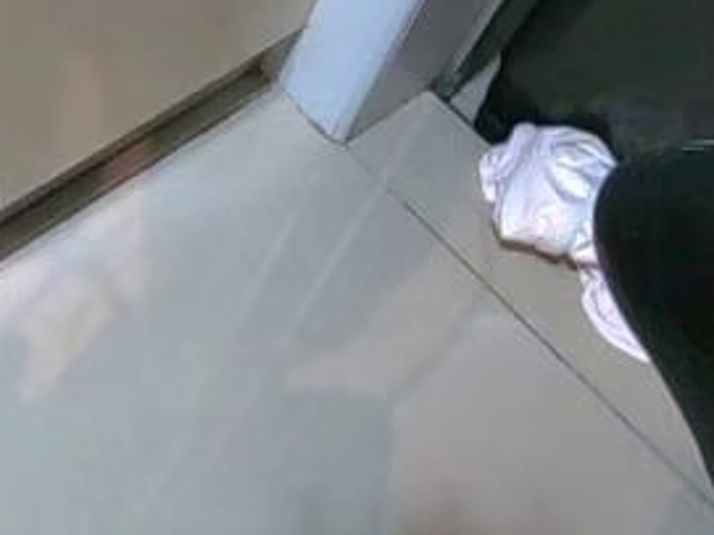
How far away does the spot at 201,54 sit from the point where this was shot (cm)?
86.6 centimeters

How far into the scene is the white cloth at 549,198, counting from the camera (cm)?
104.5 centimeters

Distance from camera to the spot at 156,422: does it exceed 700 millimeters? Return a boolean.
True

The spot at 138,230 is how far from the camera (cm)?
95.6 centimeters

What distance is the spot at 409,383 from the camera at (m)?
0.990 meters

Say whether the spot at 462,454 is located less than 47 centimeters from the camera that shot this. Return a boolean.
False

